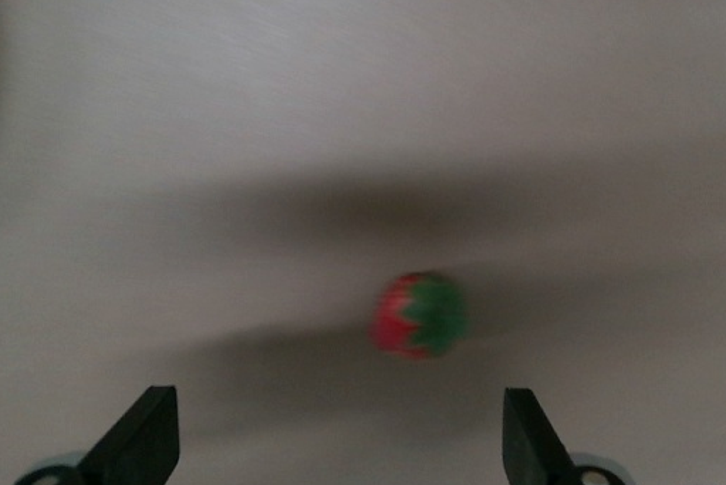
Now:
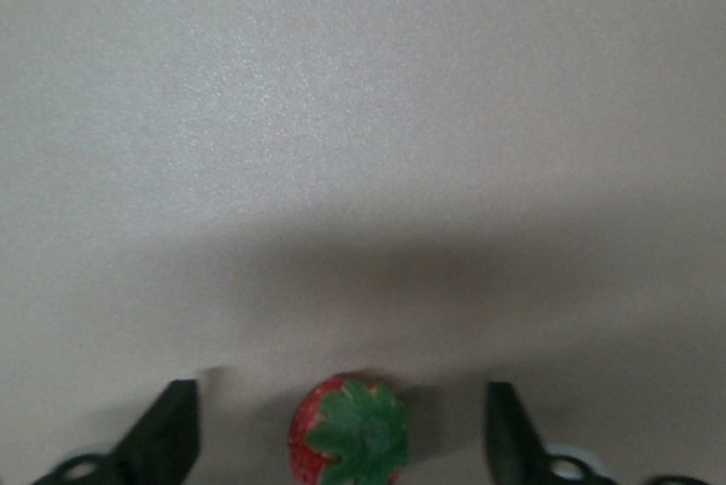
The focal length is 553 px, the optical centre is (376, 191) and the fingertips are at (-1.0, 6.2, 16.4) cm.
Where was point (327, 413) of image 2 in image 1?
[412, 297]
